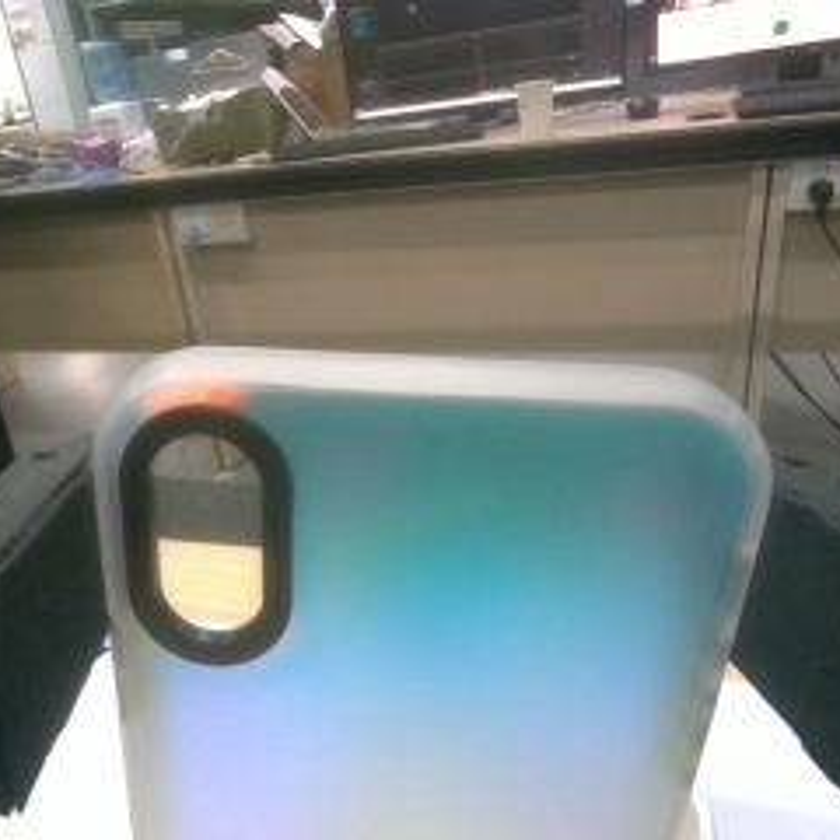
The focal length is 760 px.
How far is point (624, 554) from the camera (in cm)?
7.7
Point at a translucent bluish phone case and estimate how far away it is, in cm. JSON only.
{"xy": [435, 614], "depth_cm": 8.1}
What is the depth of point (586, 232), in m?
1.438
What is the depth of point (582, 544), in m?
0.077
